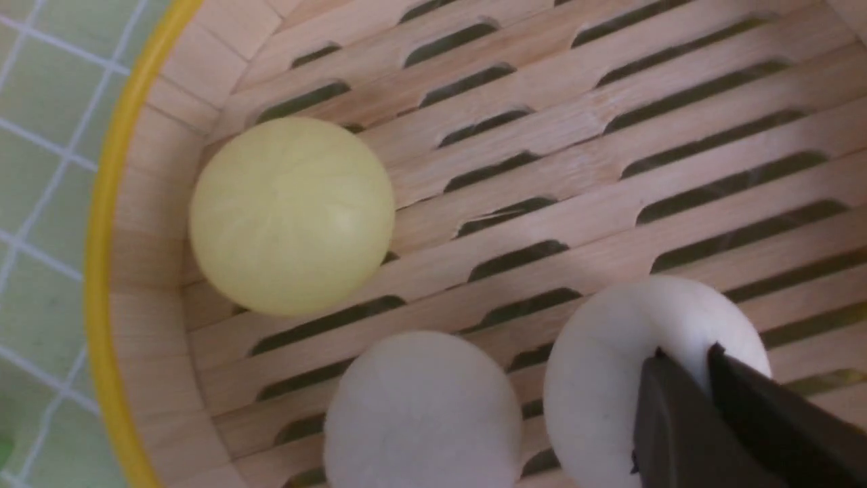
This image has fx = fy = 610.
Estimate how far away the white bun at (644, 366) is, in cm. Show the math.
Real size ≈ 4.9 cm
Edge pixels: (553, 446), (725, 297)
Apparent size = √((725 - 553)² + (446 - 297)²) = 228 px
Distance from the camera = focal length · real size / apparent size = 610 · 4.9 / 228 = 13.1 cm
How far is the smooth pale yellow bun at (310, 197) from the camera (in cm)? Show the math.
Real size ≈ 6.0 cm
Edge pixels: (219, 289), (364, 144)
Apparent size = √((364 - 219)² + (289 - 144)²) = 205 px
Distance from the camera = focal length · real size / apparent size = 610 · 6.0 / 205 = 17.9 cm
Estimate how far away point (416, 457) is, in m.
0.15
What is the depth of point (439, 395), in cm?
15.3
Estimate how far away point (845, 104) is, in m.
0.17
